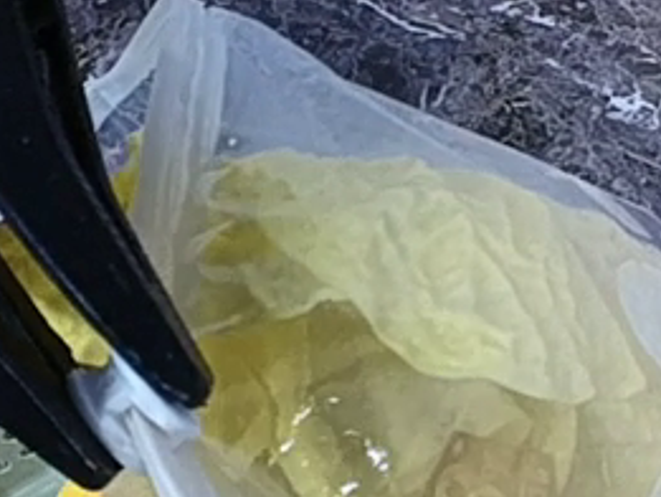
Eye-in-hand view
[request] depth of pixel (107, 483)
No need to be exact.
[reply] around 98 millimetres
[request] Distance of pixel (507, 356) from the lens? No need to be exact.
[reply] around 112 millimetres
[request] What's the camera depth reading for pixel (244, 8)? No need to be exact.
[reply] around 579 millimetres
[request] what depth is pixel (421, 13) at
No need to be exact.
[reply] around 542 millimetres
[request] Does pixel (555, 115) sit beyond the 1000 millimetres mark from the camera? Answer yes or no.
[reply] no
